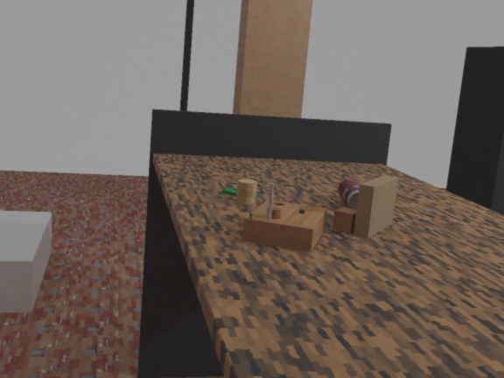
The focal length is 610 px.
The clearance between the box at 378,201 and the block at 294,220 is 6 cm.
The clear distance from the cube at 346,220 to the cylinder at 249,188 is 22 cm.
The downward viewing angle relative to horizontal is 12 degrees.
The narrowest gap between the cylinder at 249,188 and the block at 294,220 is 12 cm.
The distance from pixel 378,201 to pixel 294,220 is 21 cm.
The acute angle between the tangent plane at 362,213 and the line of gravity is 0 degrees.
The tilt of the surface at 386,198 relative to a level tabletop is 90 degrees.
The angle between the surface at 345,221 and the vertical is 0 degrees.
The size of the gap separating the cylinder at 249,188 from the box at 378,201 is 27 cm.
